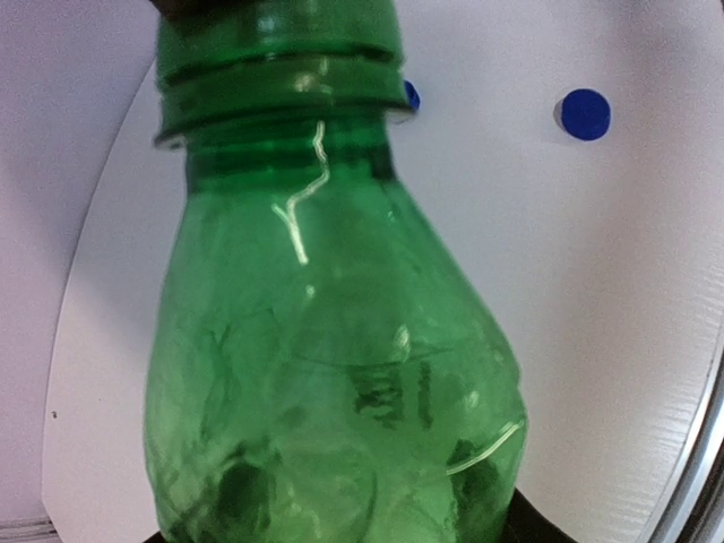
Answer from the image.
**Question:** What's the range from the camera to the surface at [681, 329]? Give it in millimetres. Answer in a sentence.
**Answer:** The distance between the lens and the surface at [681, 329] is 146 millimetres.

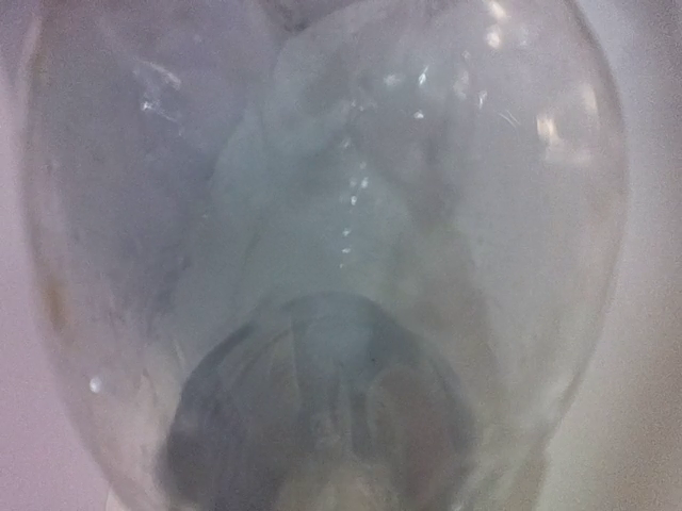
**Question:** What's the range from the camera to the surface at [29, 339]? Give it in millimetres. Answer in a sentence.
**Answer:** The distance between the lens and the surface at [29, 339] is 402 millimetres.

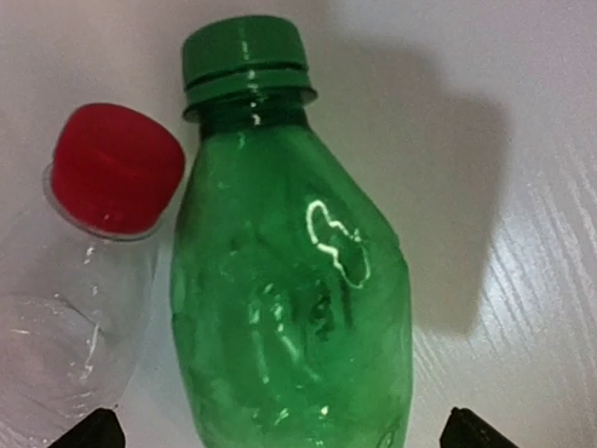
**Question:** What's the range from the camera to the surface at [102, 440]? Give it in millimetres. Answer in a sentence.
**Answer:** The distance between the lens and the surface at [102, 440] is 80 millimetres.

